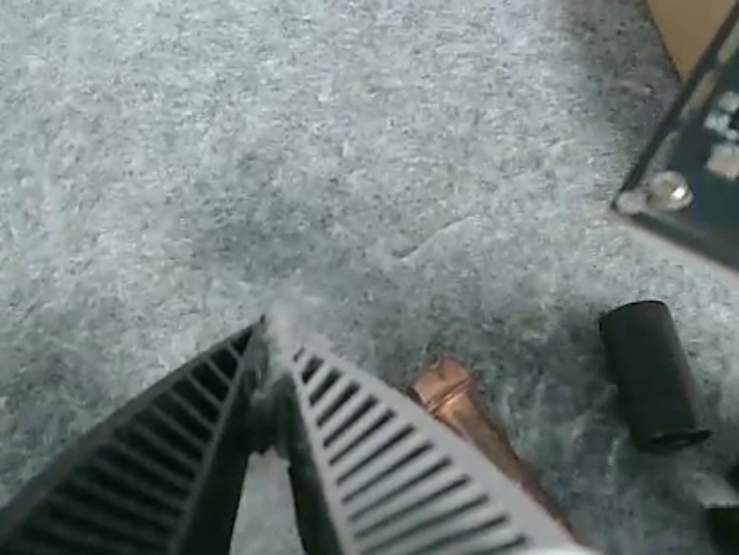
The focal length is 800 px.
1. will need to grip the black sleeve at pixel (654, 371), how wide is it
I need it in mm.
Roughly 18 mm.
2. Kindly provide the distance between the black sleeve at pixel (654, 371) and the copper bolt at pixel (476, 416). I need it in mm.
45 mm
3. Please estimate the real-world length of the black sleeve at pixel (654, 371), taking its longest visible dimension. I need it in mm.
Estimated 36 mm.
